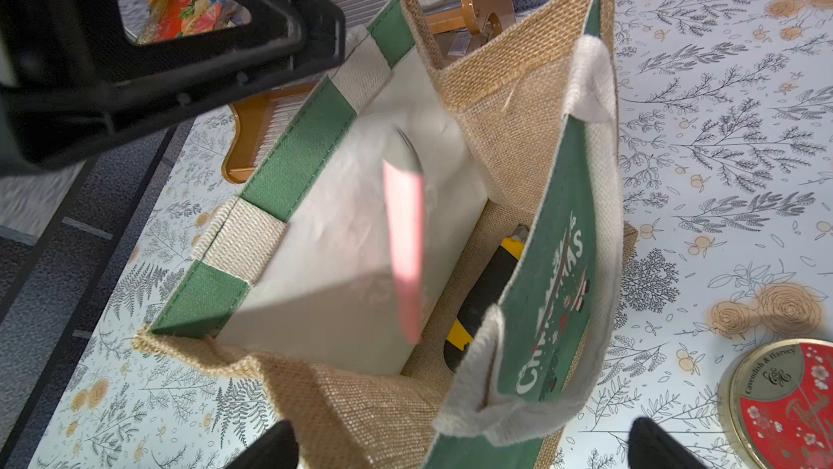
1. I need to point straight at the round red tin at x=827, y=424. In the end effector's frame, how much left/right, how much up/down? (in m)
0.240 metres to the right; 0.108 metres down
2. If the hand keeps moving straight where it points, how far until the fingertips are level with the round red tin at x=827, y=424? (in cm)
~8.8 centimetres
